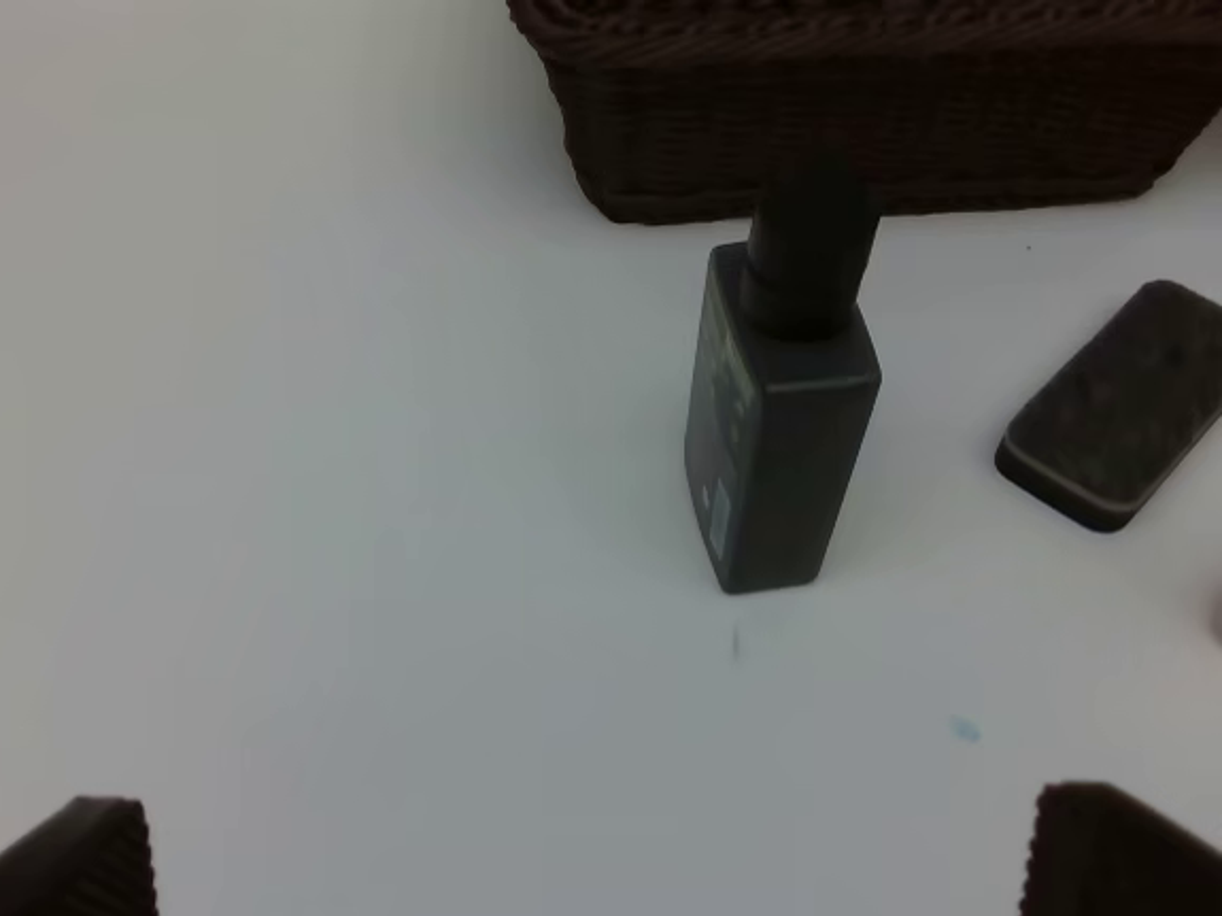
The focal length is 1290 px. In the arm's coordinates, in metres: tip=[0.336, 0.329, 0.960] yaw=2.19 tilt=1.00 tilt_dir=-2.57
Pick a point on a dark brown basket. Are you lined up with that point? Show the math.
Dark brown basket: pixel (963, 105)
Going straight down, the gripper lands: below the image
Error right in the image ≈ 0.160 m
Error up in the image ≈ 0.338 m
Image right, in the arm's axes = (cos(yaw), sin(yaw)) = (cos(2.19), sin(2.19)) = (-0.580, 0.814)
Image up, in the arm's axes = (-sin(yaw), cos(yaw)) = (-0.814, -0.580)
Move = error right · image right + error up · image up = 0.160 · (-0.580, 0.814) + 0.338 · (-0.814, -0.580) = (-0.368, -0.066) m
New position = tip + move = (0.336, 0.329) + (-0.368, -0.066) = (-0.032, 0.263) m
Length of the move = √((-0.368)² + (-0.066)²) = 0.374 m
Lined up (within 0.02 m)? 0.374 ≥ 0.02, so no
